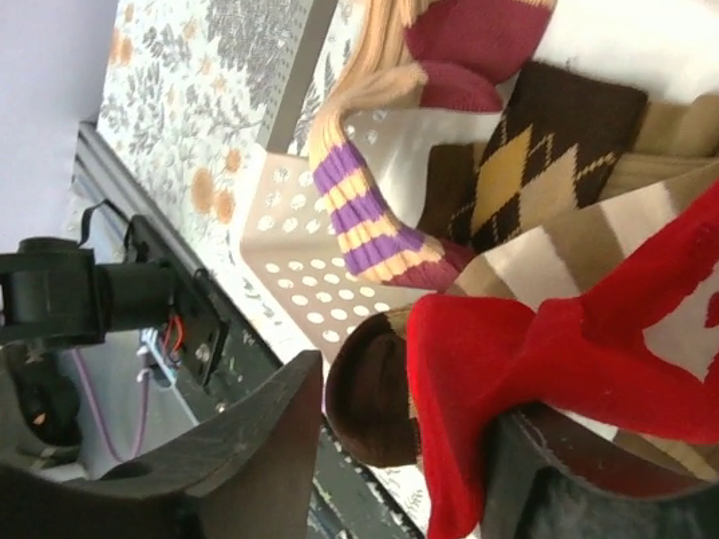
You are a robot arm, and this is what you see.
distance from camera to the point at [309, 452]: 129 millimeters
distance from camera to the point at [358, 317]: 306 millimeters
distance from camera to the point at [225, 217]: 490 millimeters
